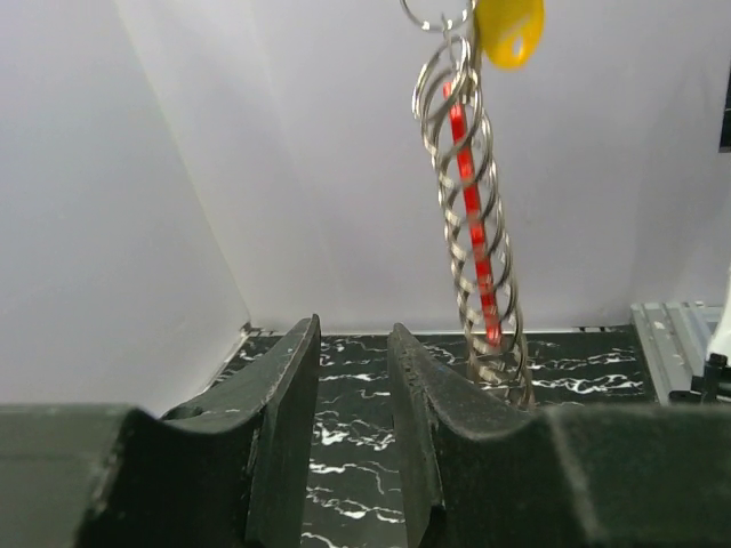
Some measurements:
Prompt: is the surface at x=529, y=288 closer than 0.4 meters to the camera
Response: nope

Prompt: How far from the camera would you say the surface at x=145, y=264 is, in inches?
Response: about 29.9 inches

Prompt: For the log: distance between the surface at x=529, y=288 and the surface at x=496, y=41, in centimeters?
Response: about 67.4 centimeters

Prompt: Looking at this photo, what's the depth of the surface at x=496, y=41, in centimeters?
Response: about 12.8 centimeters

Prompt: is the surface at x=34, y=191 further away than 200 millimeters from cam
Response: yep

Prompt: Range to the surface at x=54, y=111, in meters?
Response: about 0.619 meters

